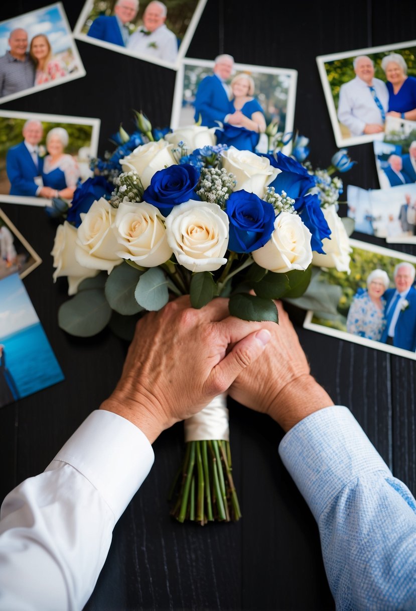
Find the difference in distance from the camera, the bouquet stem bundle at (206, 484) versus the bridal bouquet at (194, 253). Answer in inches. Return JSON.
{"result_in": 4.1}
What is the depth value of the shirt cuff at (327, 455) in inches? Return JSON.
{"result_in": 28.0}
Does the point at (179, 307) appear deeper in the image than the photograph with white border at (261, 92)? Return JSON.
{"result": false}
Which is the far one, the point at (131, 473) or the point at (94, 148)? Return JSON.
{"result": "point at (94, 148)"}
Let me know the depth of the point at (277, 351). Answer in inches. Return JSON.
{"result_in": 30.1}
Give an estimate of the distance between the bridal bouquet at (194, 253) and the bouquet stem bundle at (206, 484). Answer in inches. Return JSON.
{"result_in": 9.5}
